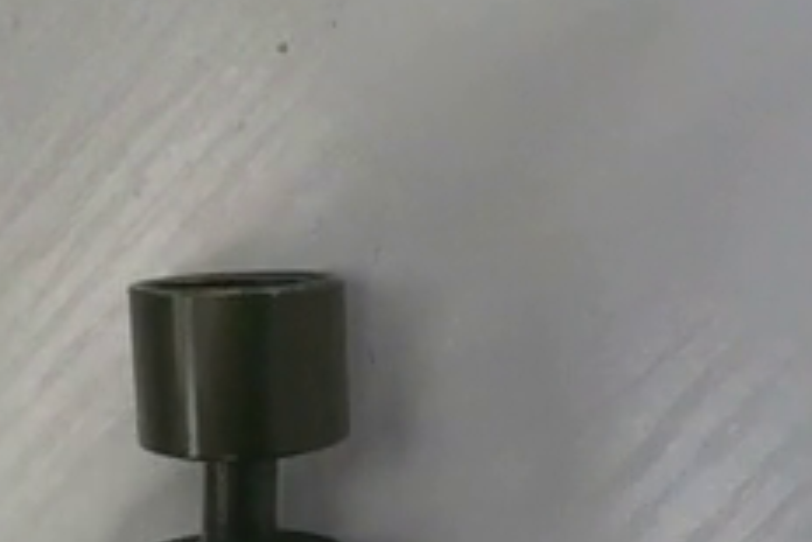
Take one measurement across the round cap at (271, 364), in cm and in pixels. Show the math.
Actual size ≈ 2.3 cm
Edge pixels: (136, 370), (346, 362)
Apparent size = √((346 - 136)² + (370 - 362)²) = 210 px
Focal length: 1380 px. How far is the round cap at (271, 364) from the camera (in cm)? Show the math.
Depth = focal length × actual size / apparent size = 1380 × 2.3 / 210 = 15.1 cm
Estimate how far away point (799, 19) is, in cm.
15.0
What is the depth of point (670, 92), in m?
0.152
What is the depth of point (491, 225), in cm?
15.7
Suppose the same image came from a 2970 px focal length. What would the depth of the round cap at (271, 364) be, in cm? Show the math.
Depth = focal length × actual size / apparent size = 2970 × 2.3 / 210 = 32.5 cm
